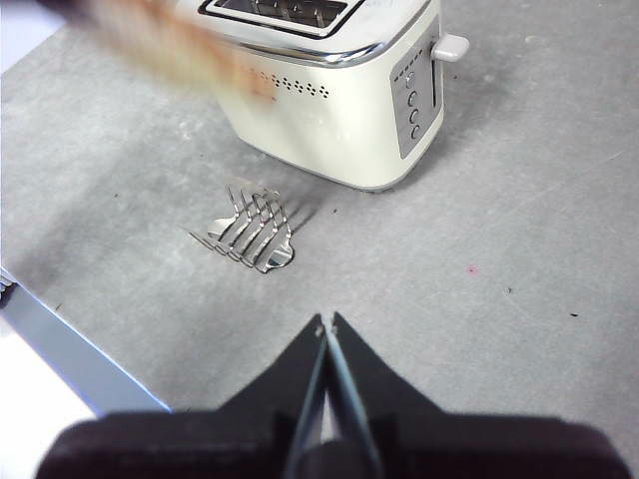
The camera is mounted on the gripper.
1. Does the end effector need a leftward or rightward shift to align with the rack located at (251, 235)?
left
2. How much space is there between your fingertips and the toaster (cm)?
28.9 cm
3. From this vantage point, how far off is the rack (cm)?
50.3 cm
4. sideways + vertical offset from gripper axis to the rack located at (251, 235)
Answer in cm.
left 8.6 cm, down 10.7 cm
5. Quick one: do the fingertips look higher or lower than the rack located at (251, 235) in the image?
lower
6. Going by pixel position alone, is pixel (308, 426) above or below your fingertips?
below
